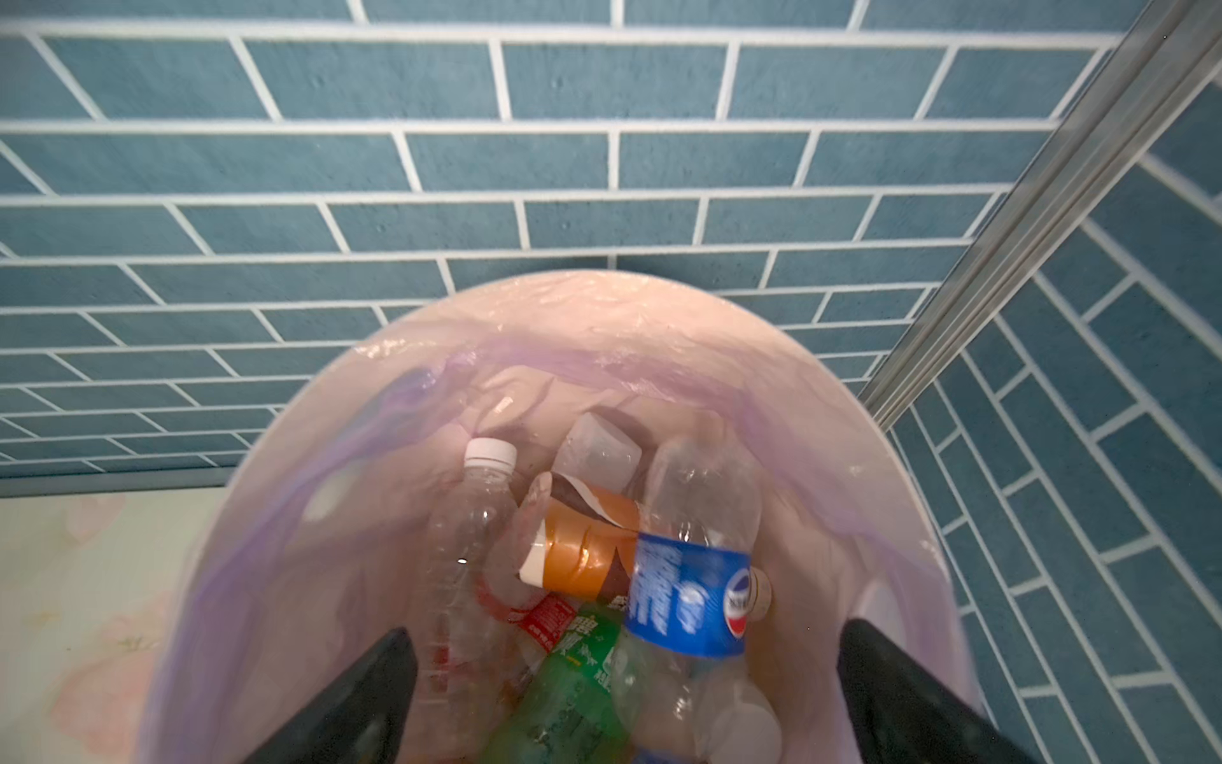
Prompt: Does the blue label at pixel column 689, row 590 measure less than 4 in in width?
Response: Yes

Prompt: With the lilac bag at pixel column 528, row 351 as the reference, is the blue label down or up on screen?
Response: Down

